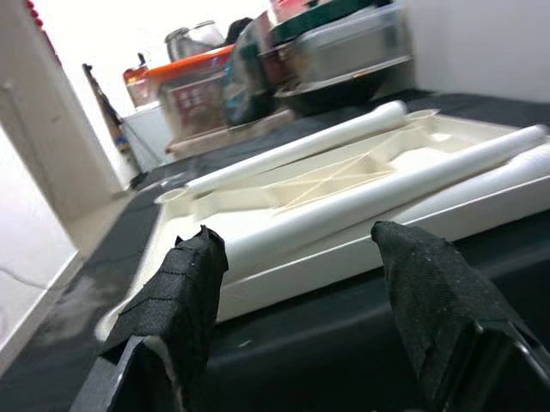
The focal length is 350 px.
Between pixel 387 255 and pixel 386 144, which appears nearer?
pixel 387 255

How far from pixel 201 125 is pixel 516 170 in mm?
1205

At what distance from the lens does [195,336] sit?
7.4cm

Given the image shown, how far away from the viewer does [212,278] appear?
3.62 inches

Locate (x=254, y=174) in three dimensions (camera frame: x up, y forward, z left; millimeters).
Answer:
(53, 578, 39)

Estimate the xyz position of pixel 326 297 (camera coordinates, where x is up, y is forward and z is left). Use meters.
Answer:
(-0.081, 0.311, -0.043)

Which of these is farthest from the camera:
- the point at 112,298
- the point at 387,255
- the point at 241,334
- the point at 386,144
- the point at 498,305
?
the point at 386,144

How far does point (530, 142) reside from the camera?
357 millimetres

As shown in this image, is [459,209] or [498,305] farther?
[459,209]

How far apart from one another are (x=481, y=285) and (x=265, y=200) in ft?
1.52

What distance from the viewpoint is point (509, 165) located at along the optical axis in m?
0.34

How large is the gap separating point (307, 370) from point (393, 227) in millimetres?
213

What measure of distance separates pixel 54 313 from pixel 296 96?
84.4 cm

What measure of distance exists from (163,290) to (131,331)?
11mm

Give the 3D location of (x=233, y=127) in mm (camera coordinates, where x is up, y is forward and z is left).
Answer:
(307, 1359, 174)

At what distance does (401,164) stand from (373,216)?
240 mm

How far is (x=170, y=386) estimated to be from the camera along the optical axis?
0.217 ft

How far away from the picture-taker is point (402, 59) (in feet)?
3.16

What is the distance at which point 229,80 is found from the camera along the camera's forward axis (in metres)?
1.31

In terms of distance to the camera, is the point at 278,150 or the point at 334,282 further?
the point at 278,150

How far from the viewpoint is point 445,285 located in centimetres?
7.0

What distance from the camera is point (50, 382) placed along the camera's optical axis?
319mm

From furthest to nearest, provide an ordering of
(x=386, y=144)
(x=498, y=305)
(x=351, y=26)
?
1. (x=351, y=26)
2. (x=386, y=144)
3. (x=498, y=305)
